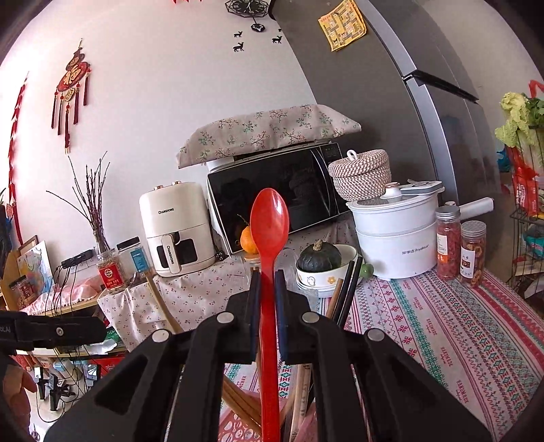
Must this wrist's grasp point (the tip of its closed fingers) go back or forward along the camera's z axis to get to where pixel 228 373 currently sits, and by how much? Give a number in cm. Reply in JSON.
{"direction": "forward", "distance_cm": 15.3}

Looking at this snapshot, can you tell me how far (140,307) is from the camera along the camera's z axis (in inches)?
21.47

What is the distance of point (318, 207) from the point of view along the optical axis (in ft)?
2.162

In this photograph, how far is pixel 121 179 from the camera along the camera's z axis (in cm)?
76.7

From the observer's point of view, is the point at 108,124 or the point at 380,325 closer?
the point at 380,325

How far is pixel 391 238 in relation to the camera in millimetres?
364

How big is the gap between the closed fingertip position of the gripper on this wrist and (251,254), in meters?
0.372

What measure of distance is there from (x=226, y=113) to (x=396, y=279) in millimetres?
928

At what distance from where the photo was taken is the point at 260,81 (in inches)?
34.42

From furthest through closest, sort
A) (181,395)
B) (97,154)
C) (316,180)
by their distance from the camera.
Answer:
(97,154)
(316,180)
(181,395)

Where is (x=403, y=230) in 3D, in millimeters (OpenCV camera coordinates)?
(262, 11, 345)

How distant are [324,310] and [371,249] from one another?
6.53 inches

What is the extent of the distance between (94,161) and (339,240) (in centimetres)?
116.6

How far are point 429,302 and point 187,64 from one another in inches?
52.18

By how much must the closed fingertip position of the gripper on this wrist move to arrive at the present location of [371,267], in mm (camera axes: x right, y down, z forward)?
(207, 50, 250)

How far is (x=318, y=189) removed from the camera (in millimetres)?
652

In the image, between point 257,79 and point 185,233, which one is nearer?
point 185,233

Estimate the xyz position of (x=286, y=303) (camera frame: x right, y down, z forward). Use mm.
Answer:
(8, 34, 87)

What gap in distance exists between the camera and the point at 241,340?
0.222ft

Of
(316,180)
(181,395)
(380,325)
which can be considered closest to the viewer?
(181,395)

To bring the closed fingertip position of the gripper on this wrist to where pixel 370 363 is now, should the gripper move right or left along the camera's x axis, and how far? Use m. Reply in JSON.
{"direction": "right", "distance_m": 0.032}

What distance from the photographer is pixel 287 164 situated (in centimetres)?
61.3

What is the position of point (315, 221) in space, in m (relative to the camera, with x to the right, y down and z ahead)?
(0.151, -0.012, 0.657)

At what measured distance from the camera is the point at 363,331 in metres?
0.295

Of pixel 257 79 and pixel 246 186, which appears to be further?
pixel 257 79

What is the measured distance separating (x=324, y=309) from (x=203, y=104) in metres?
0.958

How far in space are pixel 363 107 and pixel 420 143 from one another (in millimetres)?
279
